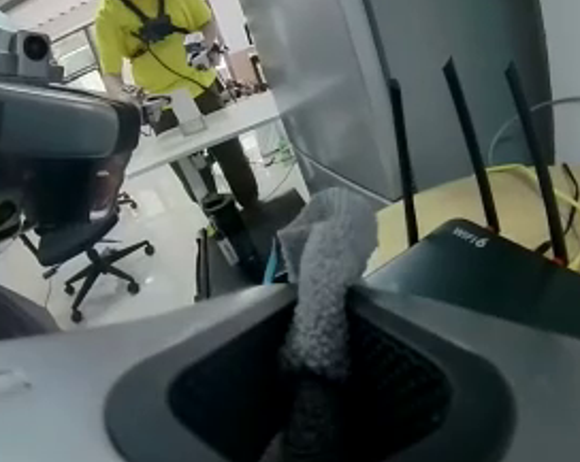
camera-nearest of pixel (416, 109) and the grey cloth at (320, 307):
The grey cloth at (320, 307).
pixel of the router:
(542, 288)
